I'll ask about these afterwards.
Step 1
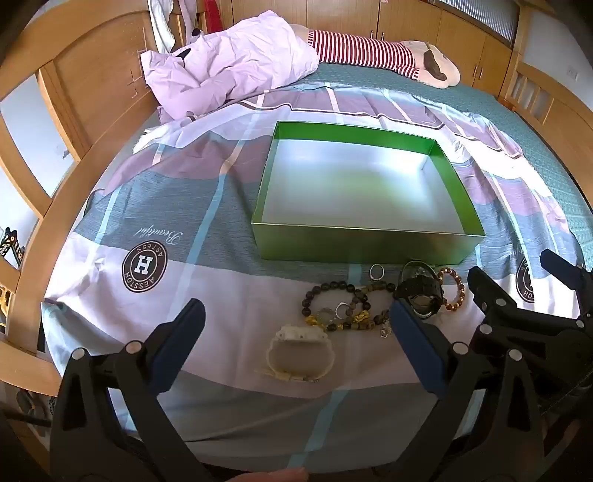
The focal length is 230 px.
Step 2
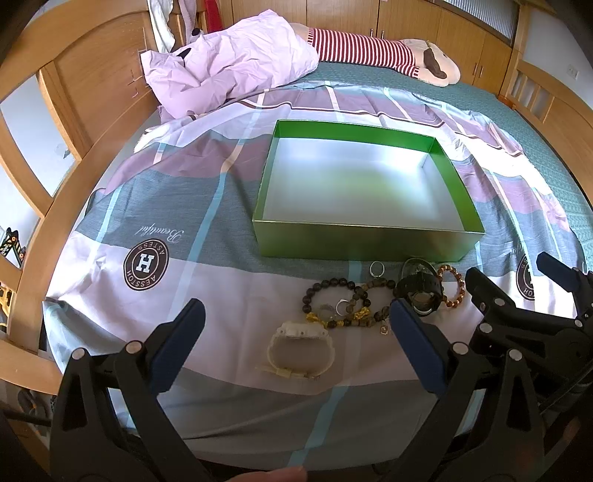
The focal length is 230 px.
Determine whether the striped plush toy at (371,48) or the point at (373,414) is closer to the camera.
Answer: the point at (373,414)
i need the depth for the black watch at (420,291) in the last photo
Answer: approx. 200mm
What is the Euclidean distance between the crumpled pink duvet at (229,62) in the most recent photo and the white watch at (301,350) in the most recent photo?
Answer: approx. 701mm
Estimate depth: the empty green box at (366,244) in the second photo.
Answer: approx. 240mm
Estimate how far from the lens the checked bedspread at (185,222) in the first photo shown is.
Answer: approx. 308mm
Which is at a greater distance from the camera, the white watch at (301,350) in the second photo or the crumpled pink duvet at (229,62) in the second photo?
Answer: the crumpled pink duvet
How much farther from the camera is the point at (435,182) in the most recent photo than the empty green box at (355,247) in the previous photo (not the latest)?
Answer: 89mm
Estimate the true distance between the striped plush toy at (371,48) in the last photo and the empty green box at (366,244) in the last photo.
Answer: approx. 1031mm
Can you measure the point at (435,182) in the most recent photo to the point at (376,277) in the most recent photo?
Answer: approx. 211mm
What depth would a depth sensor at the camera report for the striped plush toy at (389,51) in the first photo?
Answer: approx. 730mm
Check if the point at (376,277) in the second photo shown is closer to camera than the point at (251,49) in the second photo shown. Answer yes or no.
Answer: yes
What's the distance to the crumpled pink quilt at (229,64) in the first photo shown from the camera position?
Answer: approx. 493mm
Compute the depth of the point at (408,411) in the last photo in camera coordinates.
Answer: approx. 167mm
